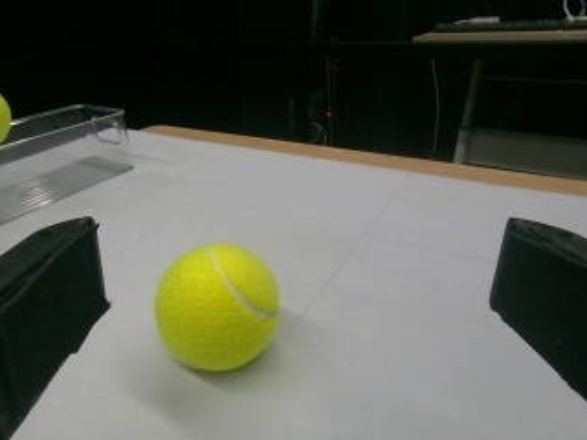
The distance from the camera to the tennis ball at pixel (217, 305) is 7in.
